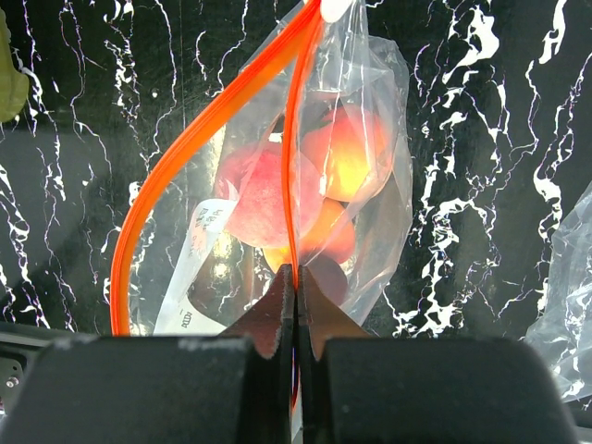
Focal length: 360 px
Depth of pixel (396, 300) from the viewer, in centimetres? 37.1
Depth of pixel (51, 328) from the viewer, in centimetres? 45.4
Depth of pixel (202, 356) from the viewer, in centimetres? 3.3
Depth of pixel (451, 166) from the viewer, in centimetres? 32.0
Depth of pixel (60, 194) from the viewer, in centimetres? 38.6
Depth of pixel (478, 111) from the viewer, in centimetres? 30.2
